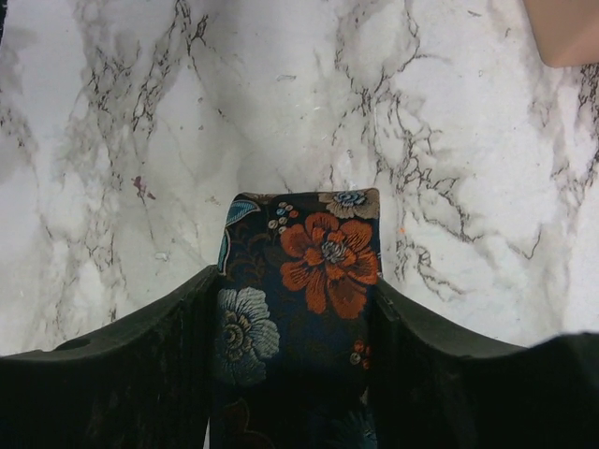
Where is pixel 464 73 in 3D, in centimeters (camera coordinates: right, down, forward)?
(8.1, -7.7, 18.1)

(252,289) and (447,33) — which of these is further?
(447,33)

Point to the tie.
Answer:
[314,271]

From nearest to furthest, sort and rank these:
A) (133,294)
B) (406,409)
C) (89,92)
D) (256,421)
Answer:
1. (406,409)
2. (256,421)
3. (133,294)
4. (89,92)

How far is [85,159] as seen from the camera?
0.171 metres

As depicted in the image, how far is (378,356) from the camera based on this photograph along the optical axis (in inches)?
3.84

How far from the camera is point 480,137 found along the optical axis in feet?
0.572

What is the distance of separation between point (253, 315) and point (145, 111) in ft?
0.413

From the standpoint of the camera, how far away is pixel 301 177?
0.170 m

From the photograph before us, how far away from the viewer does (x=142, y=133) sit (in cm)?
17.4

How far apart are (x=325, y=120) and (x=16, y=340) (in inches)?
6.59

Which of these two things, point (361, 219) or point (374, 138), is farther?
point (374, 138)

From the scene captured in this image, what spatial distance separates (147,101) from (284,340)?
140 mm

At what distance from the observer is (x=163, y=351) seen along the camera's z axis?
0.083 metres

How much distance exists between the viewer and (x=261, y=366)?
0.099 metres

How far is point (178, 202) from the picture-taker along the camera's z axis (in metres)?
0.167

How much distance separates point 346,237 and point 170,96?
12.3 cm

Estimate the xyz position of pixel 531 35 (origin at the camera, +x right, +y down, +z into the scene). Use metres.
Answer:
(0.117, -0.099, 0.186)
